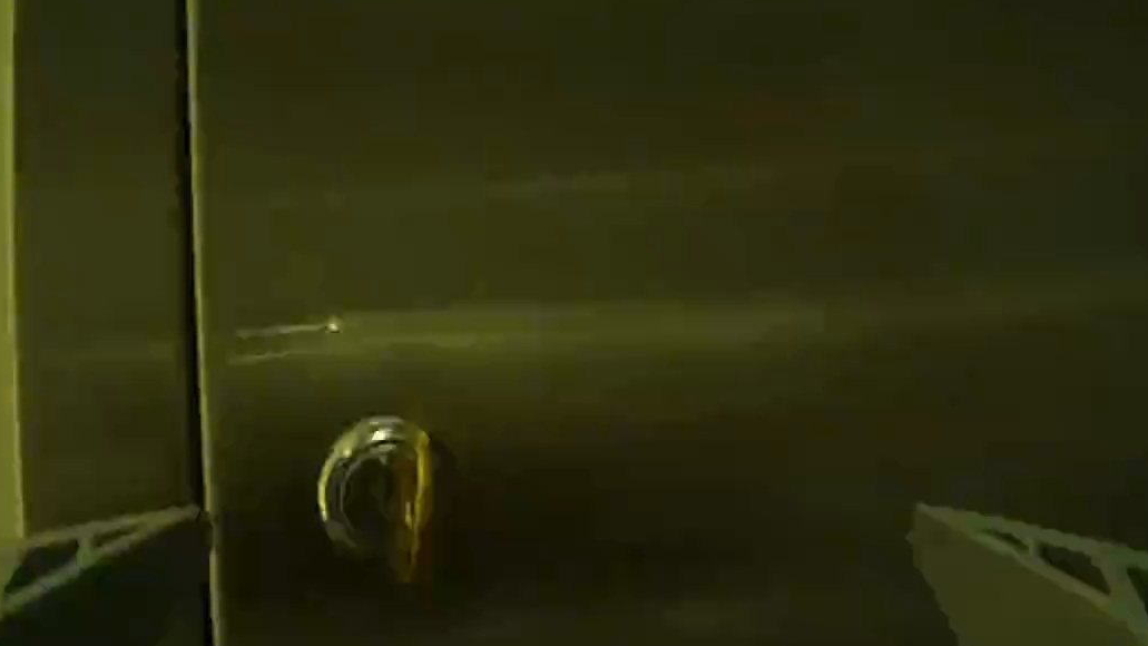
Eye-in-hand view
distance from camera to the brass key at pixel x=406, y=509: 16 centimeters
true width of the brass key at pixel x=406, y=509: 2 centimeters
